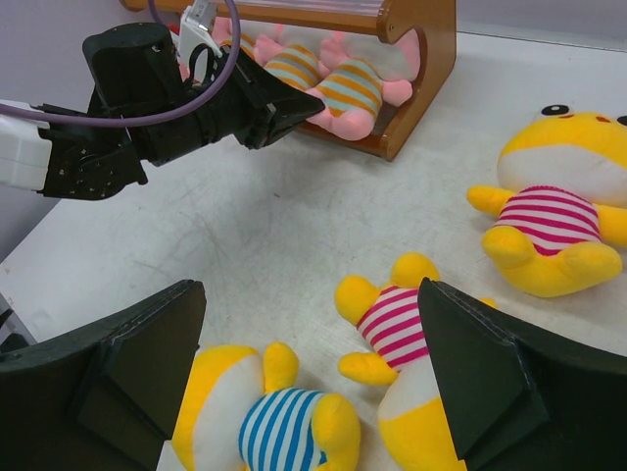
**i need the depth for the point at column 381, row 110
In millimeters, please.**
About 474 millimeters.

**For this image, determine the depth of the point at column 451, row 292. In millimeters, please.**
About 124 millimeters.

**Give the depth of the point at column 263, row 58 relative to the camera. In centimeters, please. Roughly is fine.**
About 54 centimeters.

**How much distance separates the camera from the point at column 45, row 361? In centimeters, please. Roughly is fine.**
About 7 centimeters.

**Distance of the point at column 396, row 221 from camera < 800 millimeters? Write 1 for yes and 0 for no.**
1

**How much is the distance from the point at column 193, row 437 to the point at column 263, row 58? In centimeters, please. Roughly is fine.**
About 47 centimeters.

